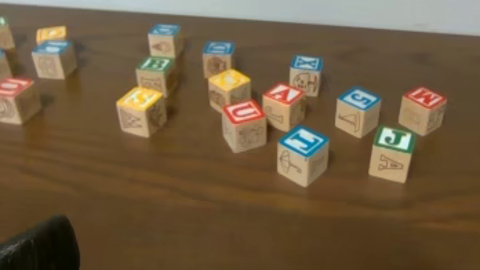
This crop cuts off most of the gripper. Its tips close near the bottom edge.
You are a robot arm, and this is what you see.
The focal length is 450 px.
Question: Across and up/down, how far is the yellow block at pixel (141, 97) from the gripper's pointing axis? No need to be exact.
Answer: 14cm to the left, 9cm down

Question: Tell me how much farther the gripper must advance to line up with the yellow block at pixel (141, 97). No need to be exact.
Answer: About 28cm

